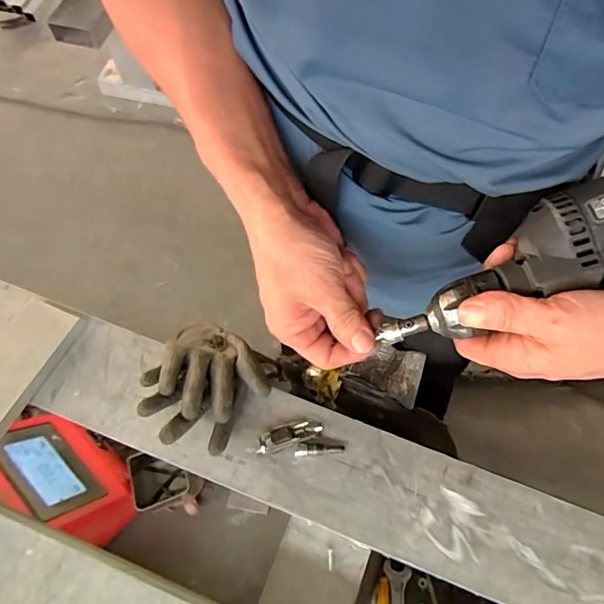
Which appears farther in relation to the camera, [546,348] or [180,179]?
[180,179]

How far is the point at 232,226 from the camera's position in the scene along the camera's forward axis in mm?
1473

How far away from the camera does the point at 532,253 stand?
28.2 cm

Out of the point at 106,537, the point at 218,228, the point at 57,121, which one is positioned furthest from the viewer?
the point at 57,121

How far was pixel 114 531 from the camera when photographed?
1.086 meters

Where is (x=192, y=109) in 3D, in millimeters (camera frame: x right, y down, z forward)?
(-75, -134, 336)

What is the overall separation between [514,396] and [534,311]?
116.7 centimetres

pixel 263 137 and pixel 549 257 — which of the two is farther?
pixel 263 137

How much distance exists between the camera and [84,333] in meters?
0.612

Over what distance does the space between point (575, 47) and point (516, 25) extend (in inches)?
1.20

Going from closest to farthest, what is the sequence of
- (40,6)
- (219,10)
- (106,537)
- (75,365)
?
(219,10), (75,365), (106,537), (40,6)

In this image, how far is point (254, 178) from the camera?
321 millimetres

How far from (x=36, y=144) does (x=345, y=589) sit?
157.0 centimetres

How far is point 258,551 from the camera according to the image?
1.125 m

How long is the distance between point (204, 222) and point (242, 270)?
224 mm

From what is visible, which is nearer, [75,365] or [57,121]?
[75,365]

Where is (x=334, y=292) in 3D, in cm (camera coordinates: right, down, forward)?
(2.3, -0.7, 31.1)

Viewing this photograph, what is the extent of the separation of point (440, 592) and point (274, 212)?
61.0cm

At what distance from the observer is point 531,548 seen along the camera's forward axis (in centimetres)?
48.5

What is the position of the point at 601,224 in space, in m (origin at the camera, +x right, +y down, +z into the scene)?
(0.179, -0.046, 0.265)

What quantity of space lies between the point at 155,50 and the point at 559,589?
609mm

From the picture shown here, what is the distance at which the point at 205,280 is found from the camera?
4.610ft

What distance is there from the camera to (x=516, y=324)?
26.5 cm
